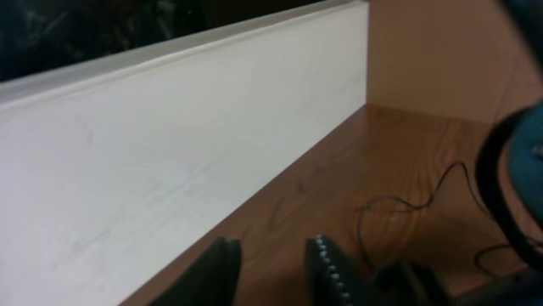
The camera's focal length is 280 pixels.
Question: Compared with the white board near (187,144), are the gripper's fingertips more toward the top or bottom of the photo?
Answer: bottom

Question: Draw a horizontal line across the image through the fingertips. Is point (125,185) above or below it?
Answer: above

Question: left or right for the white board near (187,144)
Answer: left

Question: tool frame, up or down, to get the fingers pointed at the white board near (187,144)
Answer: down

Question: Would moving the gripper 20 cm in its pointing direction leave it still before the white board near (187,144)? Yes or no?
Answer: yes

